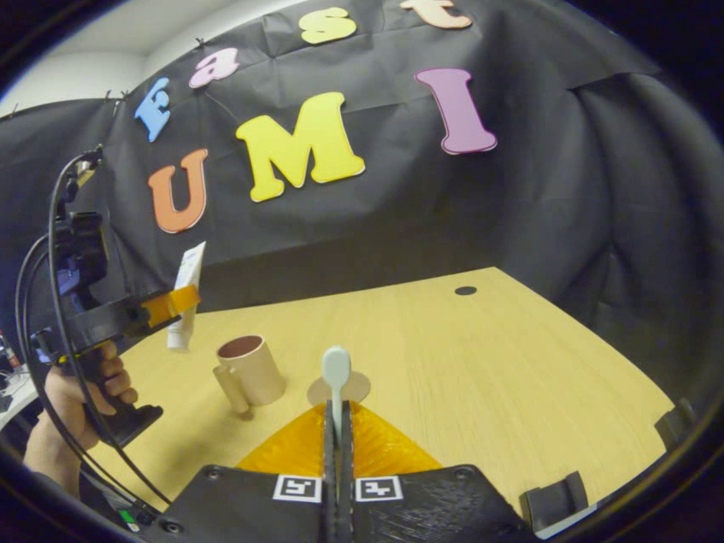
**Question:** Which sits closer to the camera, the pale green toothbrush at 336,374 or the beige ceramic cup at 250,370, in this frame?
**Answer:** pale green toothbrush

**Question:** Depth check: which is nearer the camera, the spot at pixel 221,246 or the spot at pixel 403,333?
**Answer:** spot at pixel 403,333

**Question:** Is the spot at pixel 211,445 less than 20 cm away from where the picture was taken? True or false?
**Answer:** false

